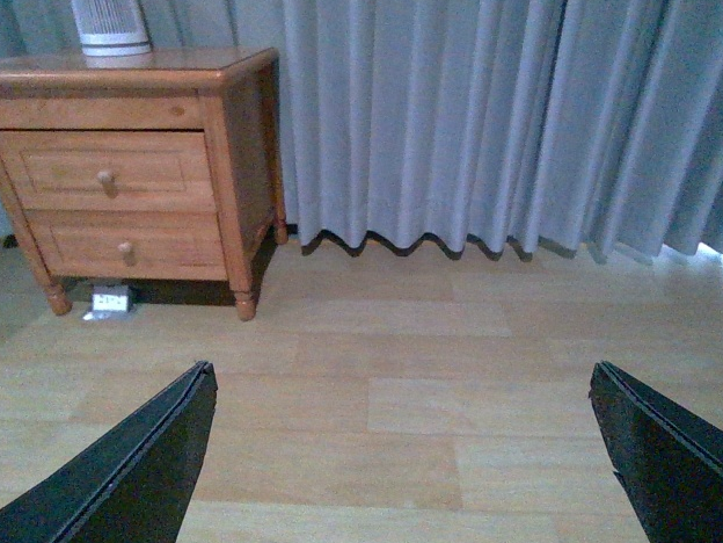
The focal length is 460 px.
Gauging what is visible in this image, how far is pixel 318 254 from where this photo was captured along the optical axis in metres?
1.261

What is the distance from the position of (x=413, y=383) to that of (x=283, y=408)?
0.239 m

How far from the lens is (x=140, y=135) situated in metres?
0.788

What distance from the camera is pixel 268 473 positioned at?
685 millimetres

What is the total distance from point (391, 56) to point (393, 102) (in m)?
0.094

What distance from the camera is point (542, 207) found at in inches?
39.66

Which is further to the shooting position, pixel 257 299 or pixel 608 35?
pixel 257 299

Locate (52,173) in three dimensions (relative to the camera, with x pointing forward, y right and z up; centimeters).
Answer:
(82.1, -55.3, 17.5)

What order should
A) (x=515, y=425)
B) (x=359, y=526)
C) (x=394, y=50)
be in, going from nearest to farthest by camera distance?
(x=359, y=526) → (x=515, y=425) → (x=394, y=50)

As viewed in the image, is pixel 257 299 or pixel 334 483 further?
pixel 257 299

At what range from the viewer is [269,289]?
3.671ft

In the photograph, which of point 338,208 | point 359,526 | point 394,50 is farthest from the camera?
point 338,208

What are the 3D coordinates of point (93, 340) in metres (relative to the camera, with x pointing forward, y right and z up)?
(0.956, -0.560, -0.144)

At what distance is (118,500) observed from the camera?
0.067 m

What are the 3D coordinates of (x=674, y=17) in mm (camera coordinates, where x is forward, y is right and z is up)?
(852, 582, 470)

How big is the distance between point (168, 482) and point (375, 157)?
1050mm

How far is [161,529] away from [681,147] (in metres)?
1.129

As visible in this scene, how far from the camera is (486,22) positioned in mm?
853

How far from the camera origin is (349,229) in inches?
46.77

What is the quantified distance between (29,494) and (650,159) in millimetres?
1160

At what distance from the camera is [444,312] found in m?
1.041

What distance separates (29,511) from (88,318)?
1.113 meters

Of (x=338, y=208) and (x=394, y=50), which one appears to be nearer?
(x=394, y=50)
